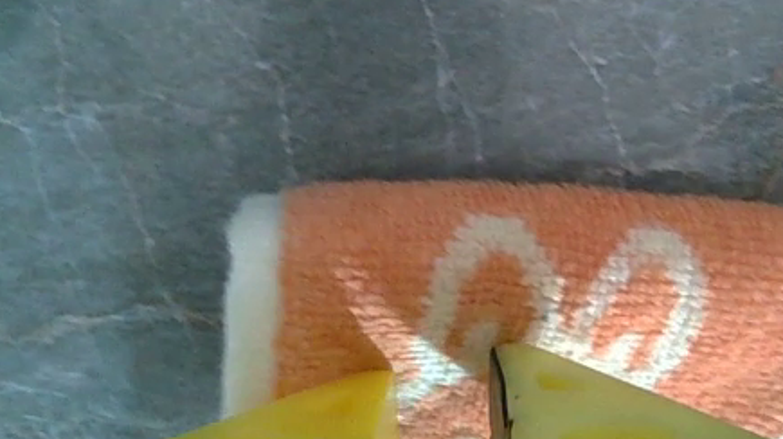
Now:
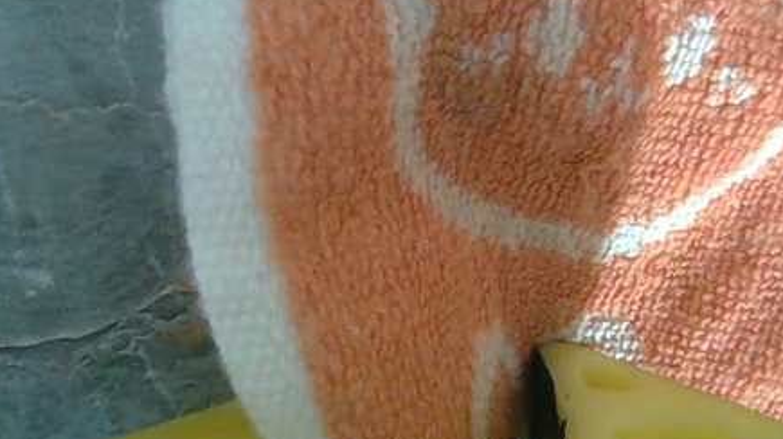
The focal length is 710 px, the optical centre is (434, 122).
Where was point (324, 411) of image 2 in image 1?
moved
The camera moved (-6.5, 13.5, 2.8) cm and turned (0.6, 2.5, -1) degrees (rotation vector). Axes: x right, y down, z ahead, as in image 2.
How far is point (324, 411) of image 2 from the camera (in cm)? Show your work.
In image 1: it moved, so can't triangulate
Depth by eye: about 6.5 cm
